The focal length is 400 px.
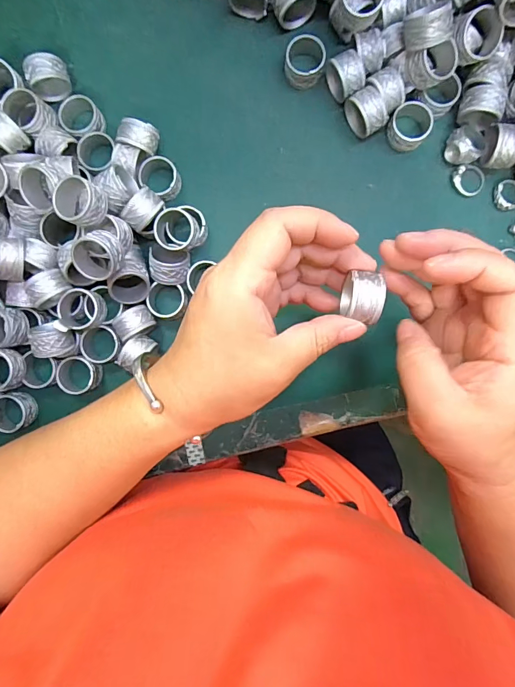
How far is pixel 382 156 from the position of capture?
28.6 centimetres

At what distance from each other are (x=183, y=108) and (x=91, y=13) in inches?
3.76

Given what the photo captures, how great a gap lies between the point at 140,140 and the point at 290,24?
13.6cm

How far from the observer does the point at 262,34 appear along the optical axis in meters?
0.286

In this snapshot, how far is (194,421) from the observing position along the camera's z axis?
0.625ft

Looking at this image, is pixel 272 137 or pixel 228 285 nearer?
pixel 228 285

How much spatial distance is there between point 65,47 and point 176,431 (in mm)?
297

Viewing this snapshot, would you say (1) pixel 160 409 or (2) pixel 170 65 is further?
(2) pixel 170 65

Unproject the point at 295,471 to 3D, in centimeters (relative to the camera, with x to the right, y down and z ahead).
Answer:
(3.1, 10.2, 31.5)

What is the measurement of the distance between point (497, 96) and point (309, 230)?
0.188 metres

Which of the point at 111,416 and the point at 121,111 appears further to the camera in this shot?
the point at 121,111

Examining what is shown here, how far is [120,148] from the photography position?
26.6cm

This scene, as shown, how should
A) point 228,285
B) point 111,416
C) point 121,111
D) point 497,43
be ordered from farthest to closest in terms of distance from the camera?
point 121,111, point 497,43, point 111,416, point 228,285

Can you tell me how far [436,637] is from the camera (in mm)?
174

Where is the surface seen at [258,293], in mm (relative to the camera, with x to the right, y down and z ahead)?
(0, -23, 180)

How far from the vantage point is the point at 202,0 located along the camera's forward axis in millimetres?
286

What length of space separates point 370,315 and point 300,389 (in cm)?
10.8

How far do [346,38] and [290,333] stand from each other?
0.746 feet

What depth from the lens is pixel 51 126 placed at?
269mm

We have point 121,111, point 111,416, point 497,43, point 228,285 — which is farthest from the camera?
point 121,111

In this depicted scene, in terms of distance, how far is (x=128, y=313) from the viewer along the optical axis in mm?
271

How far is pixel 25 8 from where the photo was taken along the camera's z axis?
0.291m

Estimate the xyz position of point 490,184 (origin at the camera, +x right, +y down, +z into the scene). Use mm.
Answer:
(168, -115, 285)
